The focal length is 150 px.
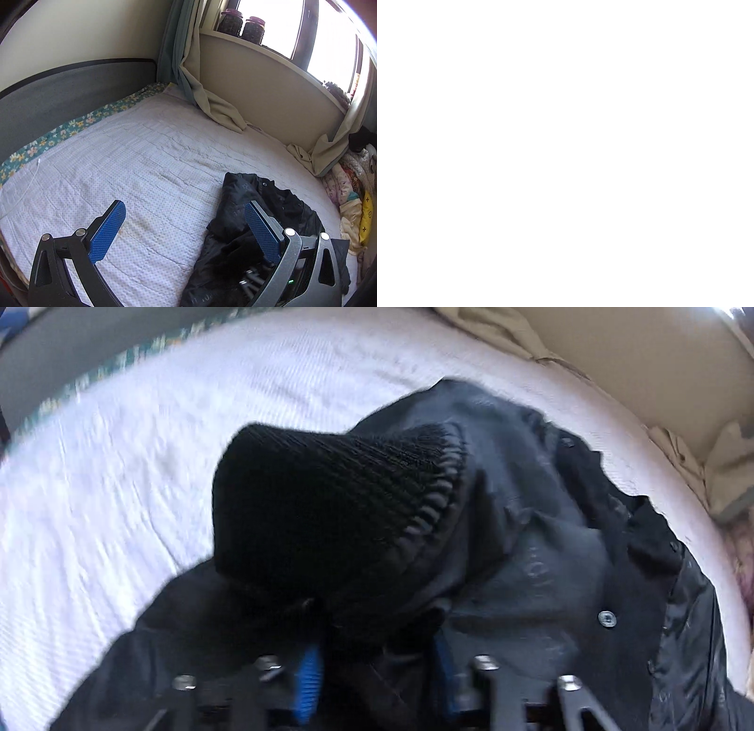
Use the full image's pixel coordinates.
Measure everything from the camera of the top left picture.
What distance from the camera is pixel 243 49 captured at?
0.64 m

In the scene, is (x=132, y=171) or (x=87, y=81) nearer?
(x=132, y=171)

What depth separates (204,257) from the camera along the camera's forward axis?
227mm

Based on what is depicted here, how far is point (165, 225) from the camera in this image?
29.1 cm

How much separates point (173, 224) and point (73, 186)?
265 mm

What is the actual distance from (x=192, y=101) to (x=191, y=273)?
803mm

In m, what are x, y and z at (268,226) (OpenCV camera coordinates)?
(0.053, 0.041, 0.073)

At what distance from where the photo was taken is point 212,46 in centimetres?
68.9

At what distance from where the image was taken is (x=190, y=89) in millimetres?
758

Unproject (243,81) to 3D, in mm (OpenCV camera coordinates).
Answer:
(370, -496, 756)

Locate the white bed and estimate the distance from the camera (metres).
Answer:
[141,165], 0.413 metres

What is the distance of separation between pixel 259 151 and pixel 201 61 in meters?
0.66

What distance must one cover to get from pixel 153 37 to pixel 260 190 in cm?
103.8

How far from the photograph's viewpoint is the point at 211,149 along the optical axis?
559 mm

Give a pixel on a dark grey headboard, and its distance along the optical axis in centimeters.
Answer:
(70,89), 40.0 centimeters

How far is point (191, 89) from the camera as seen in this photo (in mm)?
761

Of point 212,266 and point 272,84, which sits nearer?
point 212,266

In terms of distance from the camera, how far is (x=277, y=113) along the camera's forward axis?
30.66 inches

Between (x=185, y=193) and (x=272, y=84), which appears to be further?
(x=272, y=84)

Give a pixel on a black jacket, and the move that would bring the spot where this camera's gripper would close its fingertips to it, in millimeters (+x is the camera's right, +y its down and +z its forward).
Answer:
(235, 203), offset (120, 65, 180)
